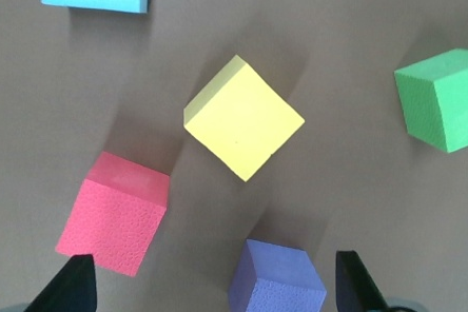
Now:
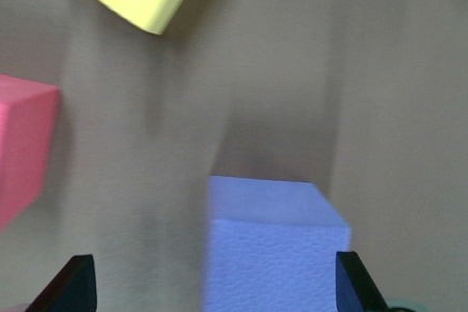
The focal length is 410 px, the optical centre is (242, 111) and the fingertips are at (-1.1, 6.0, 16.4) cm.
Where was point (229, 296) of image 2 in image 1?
out of view
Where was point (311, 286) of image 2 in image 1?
out of view
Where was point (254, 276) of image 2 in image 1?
[271, 309]
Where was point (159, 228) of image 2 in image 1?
[210, 264]
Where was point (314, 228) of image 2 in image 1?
[308, 289]
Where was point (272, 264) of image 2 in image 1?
[282, 304]
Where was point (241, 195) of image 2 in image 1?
[267, 258]
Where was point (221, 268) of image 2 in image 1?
[255, 303]
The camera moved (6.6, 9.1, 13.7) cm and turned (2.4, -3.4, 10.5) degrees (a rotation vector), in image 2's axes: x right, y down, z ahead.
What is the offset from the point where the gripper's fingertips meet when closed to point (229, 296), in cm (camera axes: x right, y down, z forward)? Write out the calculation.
Match in image 1: out of view, so can't triangulate
Depth ≈ 17.3 cm
Right of the camera = (x - centre x) × depth / focal length = (229 - 242) × 17.3 / 410 = -0.5 cm
Down from the camera = (y - centre y) × depth / focal length = (296 - 111) × 17.3 / 410 = 7.8 cm
Offset = (right, down, depth) - fingertips = (-0.5, 7.8, 17.3) - (-1.1, 6.0, 16.4) = (0.6, 1.8, 0.9) cm
Would the fingertips close on that exact spot? no
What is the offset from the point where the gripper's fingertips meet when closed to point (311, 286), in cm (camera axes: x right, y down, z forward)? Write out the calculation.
Match in image 1: out of view, so can't triangulate
Depth ≈ 17.6 cm
Right of the camera = (x - centre x) × depth / focal length = (311 - 242) × 17.6 / 410 = 3.0 cm
Down from the camera = (y - centre y) × depth / focal length = (286 - 111) × 17.6 / 410 = 7.5 cm
Offset = (right, down, depth) - fingertips = (3.0, 7.5, 17.6) - (-1.1, 6.0, 16.4) = (4.1, 1.5, 1.2) cm
Would the fingertips close on that exact spot? maybe
